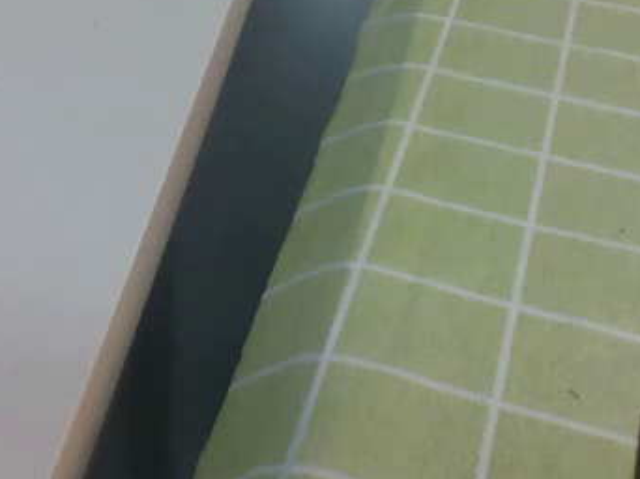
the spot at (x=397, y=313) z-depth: 35.3 cm
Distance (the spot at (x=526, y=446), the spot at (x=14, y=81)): 24.6 cm
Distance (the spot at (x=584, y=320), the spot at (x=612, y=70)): 15.3 cm
